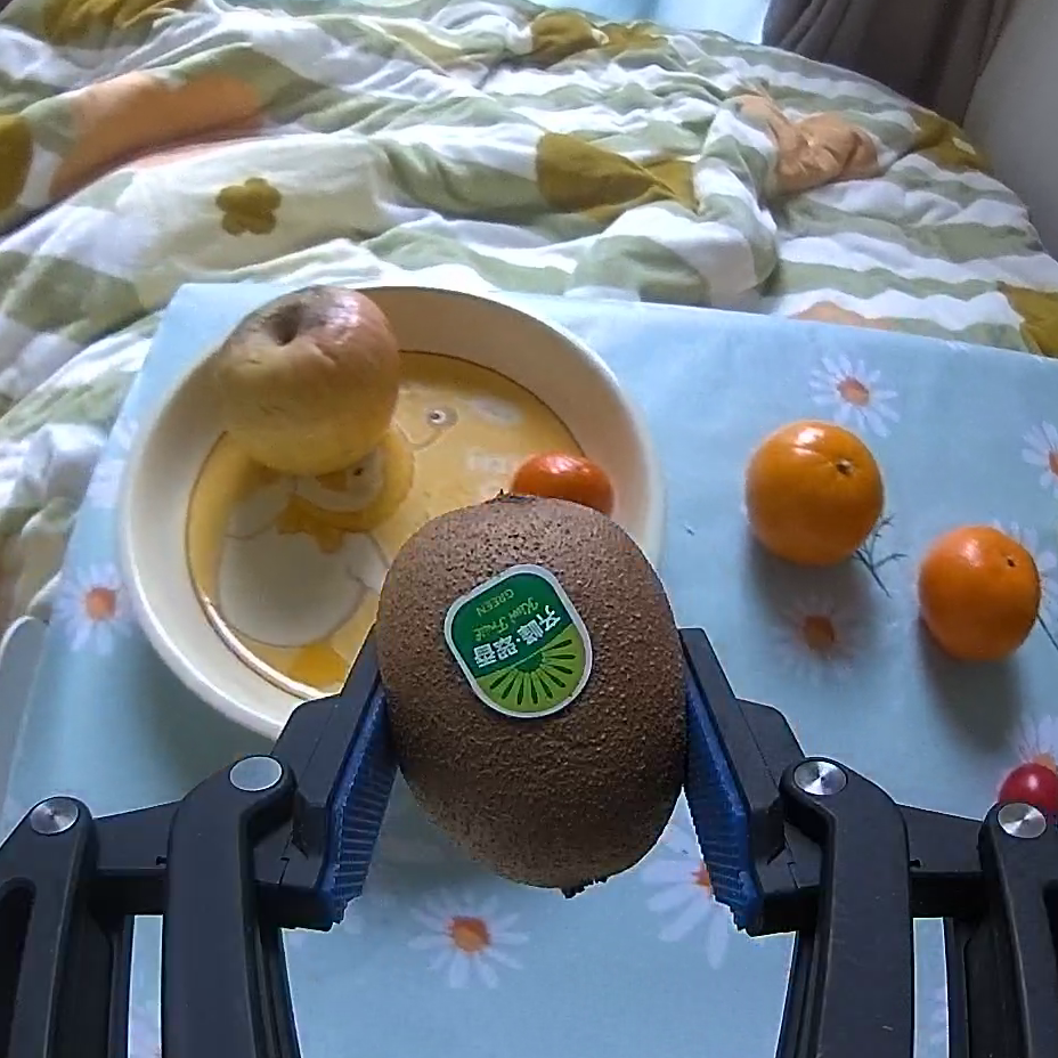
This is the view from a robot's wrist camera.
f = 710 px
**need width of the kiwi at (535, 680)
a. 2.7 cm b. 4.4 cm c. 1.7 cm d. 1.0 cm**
b

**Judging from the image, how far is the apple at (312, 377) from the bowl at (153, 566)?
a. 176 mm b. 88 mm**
b

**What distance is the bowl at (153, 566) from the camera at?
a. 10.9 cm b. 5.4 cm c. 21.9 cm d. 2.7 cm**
c

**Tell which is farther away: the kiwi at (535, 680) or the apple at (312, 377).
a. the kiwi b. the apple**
b

